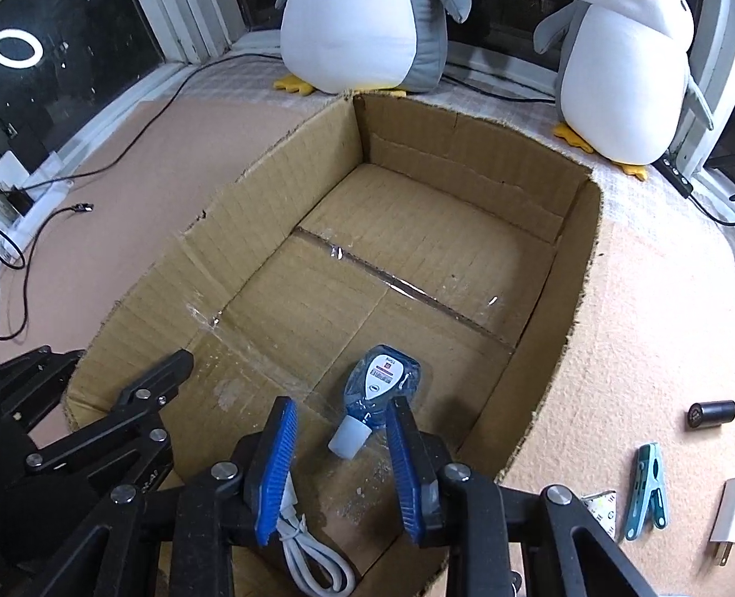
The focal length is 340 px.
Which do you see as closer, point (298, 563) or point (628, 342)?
point (298, 563)

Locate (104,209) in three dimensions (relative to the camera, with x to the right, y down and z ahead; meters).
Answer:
(-0.274, -0.100, 0.274)

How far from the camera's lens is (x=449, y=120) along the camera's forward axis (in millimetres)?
185

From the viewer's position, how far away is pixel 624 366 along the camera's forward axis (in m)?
0.164

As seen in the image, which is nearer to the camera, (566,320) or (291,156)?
(566,320)

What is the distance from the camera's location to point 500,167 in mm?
188

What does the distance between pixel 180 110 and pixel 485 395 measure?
467 millimetres

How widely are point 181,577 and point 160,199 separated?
1.015 feet

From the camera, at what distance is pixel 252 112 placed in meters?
0.317

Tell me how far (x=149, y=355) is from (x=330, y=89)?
30.0cm

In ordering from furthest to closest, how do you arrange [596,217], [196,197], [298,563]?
[196,197]
[596,217]
[298,563]

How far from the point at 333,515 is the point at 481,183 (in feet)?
0.681

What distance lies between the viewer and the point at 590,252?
126 mm

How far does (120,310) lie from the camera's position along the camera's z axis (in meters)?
0.135

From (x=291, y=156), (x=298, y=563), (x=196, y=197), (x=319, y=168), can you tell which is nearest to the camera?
(x=298, y=563)

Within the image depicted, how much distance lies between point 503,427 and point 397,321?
84 mm

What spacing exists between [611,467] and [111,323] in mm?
274

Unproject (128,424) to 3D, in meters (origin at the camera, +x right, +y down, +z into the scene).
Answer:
(-0.098, 0.051, 0.110)

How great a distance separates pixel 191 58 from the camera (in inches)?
17.04

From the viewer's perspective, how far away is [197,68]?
1.436 feet

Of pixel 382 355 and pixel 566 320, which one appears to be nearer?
pixel 566 320

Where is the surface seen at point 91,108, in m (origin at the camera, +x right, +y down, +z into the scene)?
(-0.435, -0.322, 0.354)

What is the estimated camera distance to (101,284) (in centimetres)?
22.5
